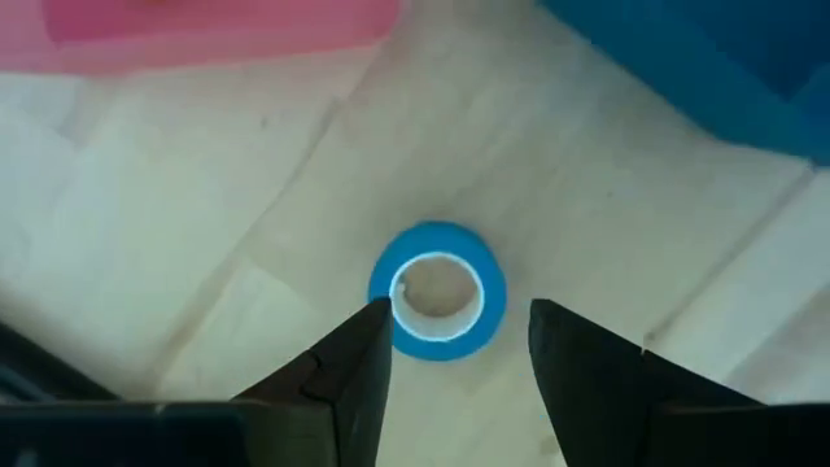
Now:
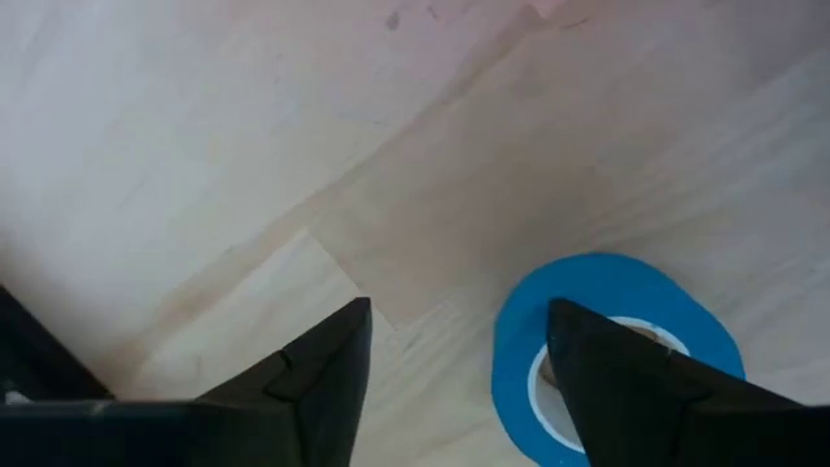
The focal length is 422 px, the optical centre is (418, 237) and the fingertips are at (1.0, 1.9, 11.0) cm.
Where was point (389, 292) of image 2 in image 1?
[309, 283]
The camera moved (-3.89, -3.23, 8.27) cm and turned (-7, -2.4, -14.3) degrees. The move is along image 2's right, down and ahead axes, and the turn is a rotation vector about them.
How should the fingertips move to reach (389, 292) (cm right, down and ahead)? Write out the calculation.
Match in image 1: (309, 283)
Lens distortion: small
With the camera's turn undone = (309, 283) rotated by (7, 2.4, 14.3) degrees = (326, 206)
Parallax in y = 206 - 292 = -86 px
Pixels from centre = 206 - 237 = -31 px
Depth = (focal length * move down - pixels from centre * move ahead) / parallax = (422 * (-3.23) - (-31) * 8.27) / (-86) = (-1363.06 - (-256.37)) / (-86) = -1106.69 / (-86) = 12.9 cm
Right of the camera = (x - centre x) * depth / focal length = (389 - 418) * 12.9 / 422 = -0.9 cm
Down from the camera = (y - centre y) * depth / focal length = (292 - 237) * 12.9 / 422 = 1.7 cm
From the fingertips = (right, down, depth) - fingertips = (-0.9, 1.7, 12.9) - (1.0, 1.9, 11.0) = (-1.9, -0.2, 1.9) cm
Would closing now pinch that exact spot? no
